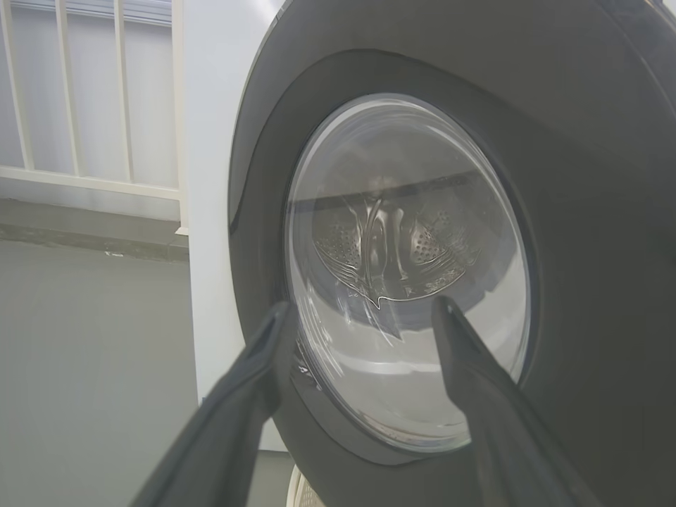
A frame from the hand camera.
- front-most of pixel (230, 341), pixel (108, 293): Pixel (230, 341).
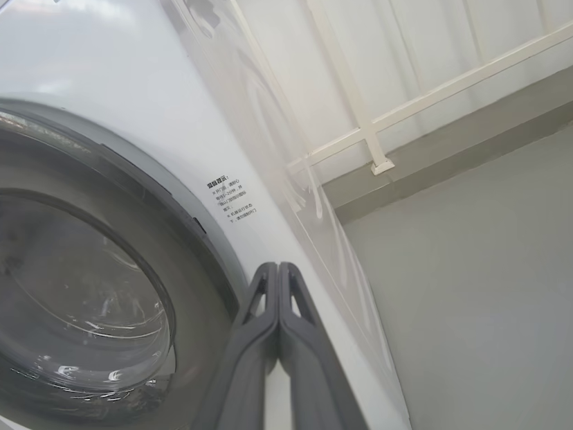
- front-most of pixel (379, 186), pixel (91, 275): Pixel (91, 275).
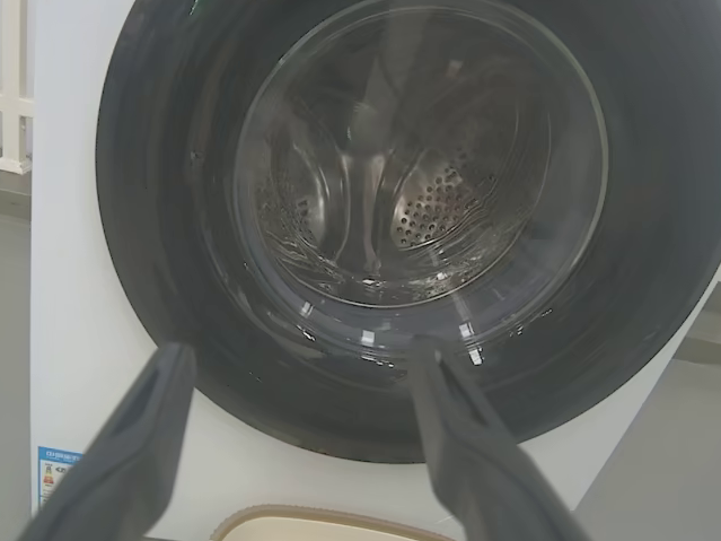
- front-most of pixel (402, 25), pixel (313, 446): Pixel (402, 25).
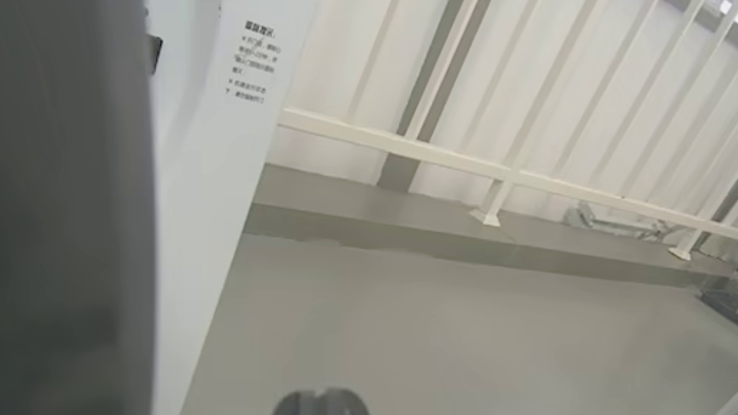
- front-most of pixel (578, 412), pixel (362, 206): Pixel (578, 412).
